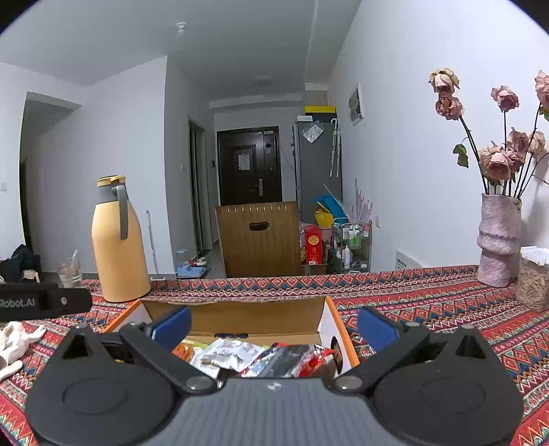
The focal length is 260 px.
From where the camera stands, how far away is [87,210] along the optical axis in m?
2.627

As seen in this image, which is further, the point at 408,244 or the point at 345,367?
the point at 408,244

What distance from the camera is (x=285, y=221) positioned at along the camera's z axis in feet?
4.026

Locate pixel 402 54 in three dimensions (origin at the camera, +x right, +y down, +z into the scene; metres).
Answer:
(0.712, -1.083, 0.983)

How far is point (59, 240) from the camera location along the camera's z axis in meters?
2.721

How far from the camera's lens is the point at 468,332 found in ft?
0.231

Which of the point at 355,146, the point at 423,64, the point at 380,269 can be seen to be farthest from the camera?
the point at 355,146

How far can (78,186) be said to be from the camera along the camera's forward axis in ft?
8.355

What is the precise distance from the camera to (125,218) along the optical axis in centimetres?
50.1

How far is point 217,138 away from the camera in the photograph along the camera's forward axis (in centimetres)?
456.0

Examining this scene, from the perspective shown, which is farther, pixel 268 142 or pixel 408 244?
pixel 268 142

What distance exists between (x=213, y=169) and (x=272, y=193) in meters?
1.207

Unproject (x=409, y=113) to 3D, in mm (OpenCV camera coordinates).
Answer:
(735, -733, 1115)

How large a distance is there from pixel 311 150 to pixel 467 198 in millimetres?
2368

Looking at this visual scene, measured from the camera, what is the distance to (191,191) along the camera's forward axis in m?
3.495

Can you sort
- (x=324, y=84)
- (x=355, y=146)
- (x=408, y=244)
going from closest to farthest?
(x=408, y=244), (x=355, y=146), (x=324, y=84)

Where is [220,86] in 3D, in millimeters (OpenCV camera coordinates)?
(-900, -2634, 3522)

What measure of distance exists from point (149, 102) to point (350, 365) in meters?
3.152

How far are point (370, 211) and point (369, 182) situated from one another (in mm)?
248

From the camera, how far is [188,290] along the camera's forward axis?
62.8 cm

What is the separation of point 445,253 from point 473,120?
0.584 meters

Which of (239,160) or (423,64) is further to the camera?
(239,160)

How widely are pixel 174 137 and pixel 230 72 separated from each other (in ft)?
4.454
